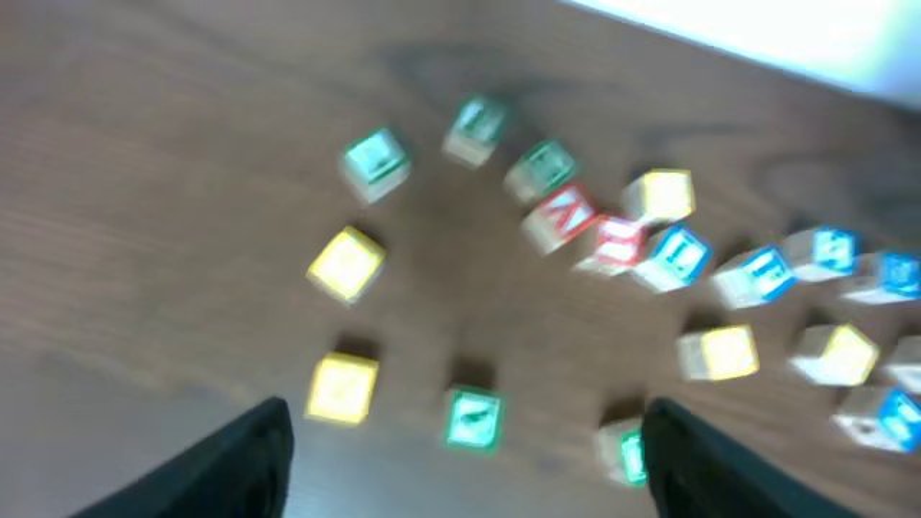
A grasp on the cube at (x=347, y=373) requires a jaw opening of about 0.032 m.
